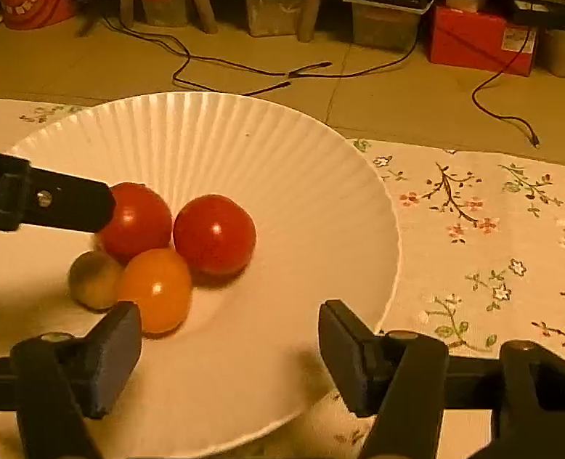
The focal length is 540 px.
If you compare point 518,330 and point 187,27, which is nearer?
point 518,330

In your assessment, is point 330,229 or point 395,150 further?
point 395,150

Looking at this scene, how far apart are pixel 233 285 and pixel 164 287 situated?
39 mm

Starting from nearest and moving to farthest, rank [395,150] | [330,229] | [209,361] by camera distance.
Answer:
[209,361] → [330,229] → [395,150]

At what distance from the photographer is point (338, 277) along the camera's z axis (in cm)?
21.4

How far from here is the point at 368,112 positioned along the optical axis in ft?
3.086

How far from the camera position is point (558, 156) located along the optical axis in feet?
2.772

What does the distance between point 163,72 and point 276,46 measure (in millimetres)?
251

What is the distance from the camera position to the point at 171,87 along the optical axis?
1.015 m

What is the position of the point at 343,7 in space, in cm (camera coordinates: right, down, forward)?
(14.0, -48.0, 110.6)

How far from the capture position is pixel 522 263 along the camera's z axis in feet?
0.808

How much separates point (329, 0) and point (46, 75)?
25.42 inches

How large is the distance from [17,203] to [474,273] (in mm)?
199

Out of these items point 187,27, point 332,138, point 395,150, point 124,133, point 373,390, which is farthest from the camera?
point 187,27

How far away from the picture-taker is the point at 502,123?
2.991 ft

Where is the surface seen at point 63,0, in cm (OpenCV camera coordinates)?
(-56.7, -59.7, 124.0)

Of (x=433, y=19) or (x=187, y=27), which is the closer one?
(x=433, y=19)

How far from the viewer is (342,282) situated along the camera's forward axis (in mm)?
210

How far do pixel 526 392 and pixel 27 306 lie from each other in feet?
0.677

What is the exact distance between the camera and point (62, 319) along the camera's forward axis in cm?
22.1

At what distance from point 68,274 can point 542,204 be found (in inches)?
9.67

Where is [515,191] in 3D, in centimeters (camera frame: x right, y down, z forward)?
(13.0, -1.9, 28.1)

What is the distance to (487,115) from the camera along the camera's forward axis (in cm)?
93.2
